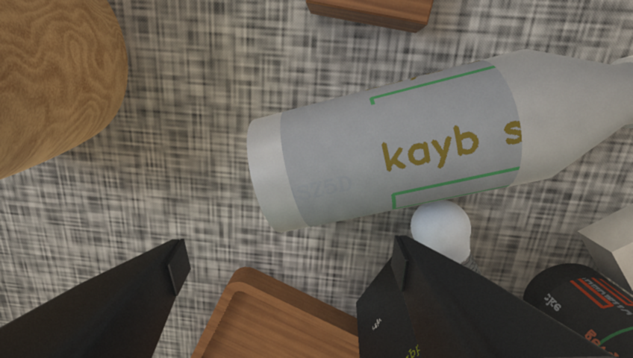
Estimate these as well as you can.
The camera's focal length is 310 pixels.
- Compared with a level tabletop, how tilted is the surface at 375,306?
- 90 degrees
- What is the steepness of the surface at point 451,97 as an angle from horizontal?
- 40 degrees
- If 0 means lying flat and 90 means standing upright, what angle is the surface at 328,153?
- 18 degrees
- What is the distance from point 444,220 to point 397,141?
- 6.2 centimeters
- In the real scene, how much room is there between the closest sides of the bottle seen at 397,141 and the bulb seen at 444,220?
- 1.0 centimeters
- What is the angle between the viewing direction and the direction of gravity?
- 17 degrees
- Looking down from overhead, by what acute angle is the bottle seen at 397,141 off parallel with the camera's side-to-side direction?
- 14 degrees
